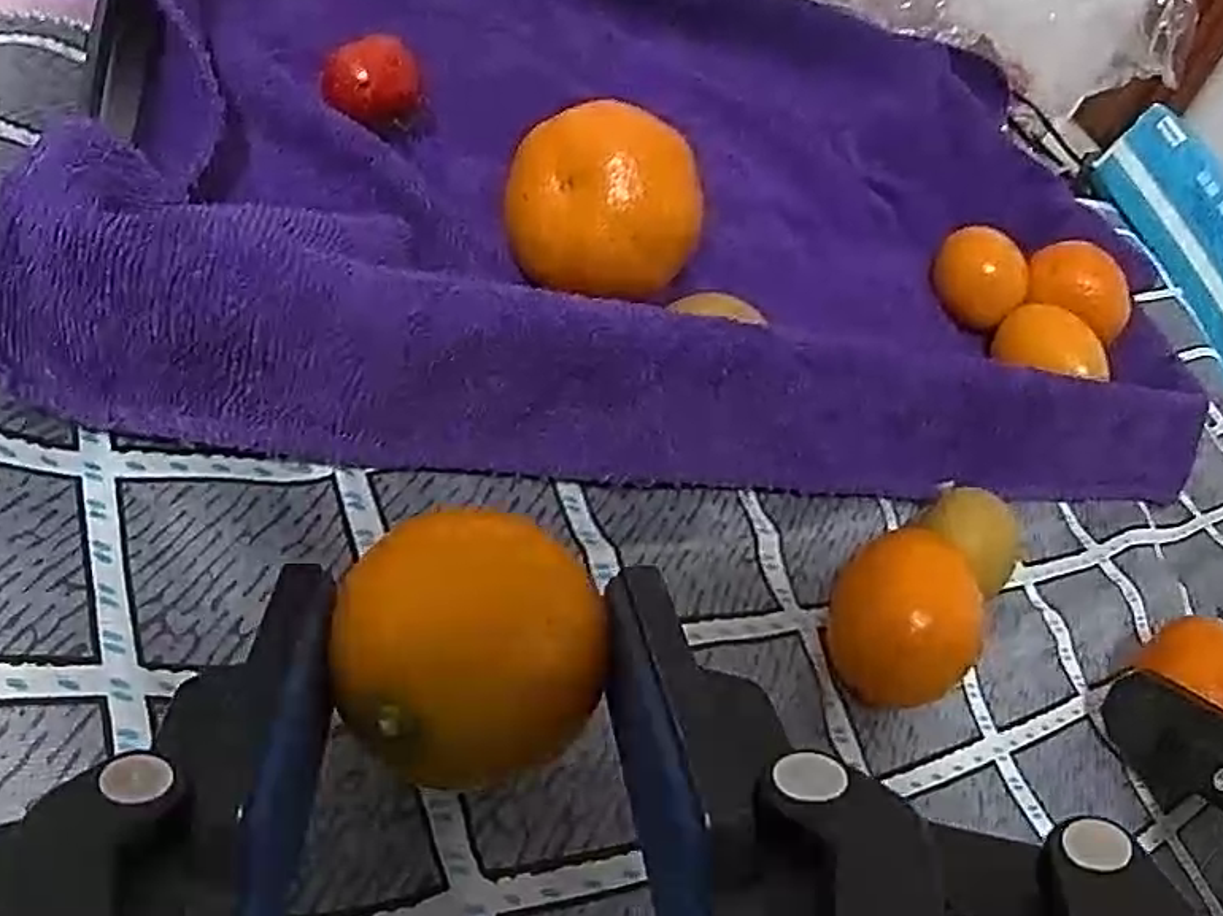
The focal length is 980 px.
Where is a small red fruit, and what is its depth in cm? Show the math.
Pixel: (370, 78)
Edges: (328, 55), (422, 102)
Size in pixels = √((422 − 328)² + (102 − 55)²) = 105 px
True size ≈ 2.4 cm
Distance from the camera = focal length × true size ÷ size in pixels = 980 × 2.4 ÷ 105 = 22.4 cm
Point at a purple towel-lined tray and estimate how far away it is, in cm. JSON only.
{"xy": [248, 340], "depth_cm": 14.2}
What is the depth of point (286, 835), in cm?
8.0
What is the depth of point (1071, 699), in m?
0.19
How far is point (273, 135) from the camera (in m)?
0.21
